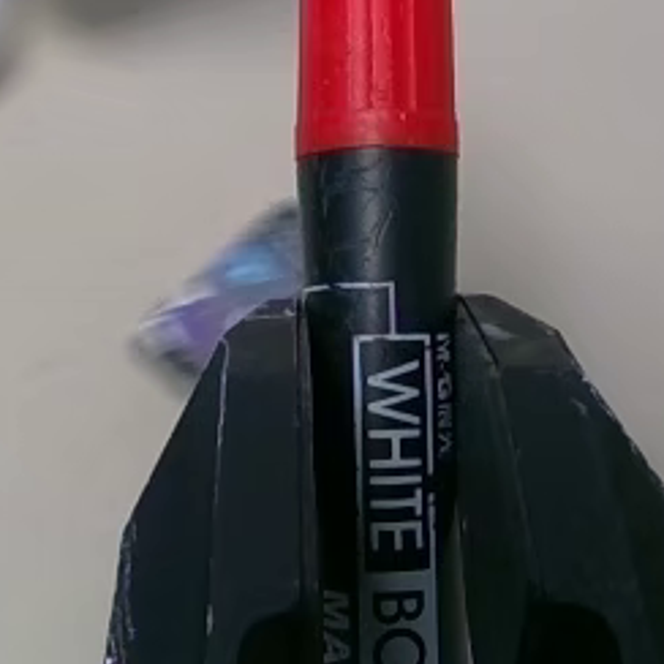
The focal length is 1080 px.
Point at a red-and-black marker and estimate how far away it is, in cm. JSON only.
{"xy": [376, 137], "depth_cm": 11.2}
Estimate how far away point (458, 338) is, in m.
0.113
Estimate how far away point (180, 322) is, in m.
0.212
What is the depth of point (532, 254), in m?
0.232
